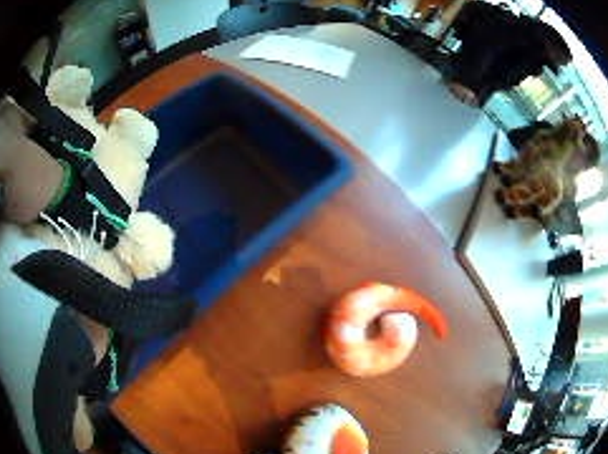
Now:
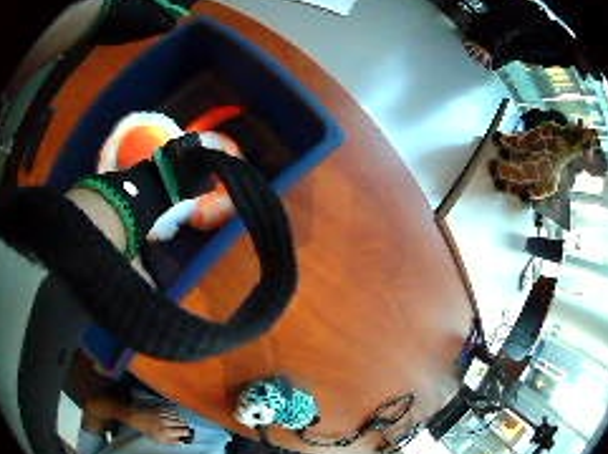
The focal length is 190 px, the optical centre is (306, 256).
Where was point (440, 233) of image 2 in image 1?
[462, 270]
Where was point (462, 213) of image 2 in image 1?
[481, 248]
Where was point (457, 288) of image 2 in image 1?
[490, 328]
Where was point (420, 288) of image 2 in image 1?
[451, 334]
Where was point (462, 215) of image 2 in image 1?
[481, 250]
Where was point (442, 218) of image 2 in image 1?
[462, 254]
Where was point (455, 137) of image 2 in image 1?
[459, 180]
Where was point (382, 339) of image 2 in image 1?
[415, 397]
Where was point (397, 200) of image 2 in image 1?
[414, 241]
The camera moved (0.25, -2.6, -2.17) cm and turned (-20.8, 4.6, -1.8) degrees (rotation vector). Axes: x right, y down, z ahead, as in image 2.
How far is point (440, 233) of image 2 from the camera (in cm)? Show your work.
In image 1: (462, 270)
Lens distortion: too large to triangulate
Depth by eye ≈ 31.8 cm
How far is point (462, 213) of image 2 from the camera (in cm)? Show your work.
In image 1: (481, 248)
Lens distortion: too large to triangulate
Depth by eye ≈ 30.7 cm
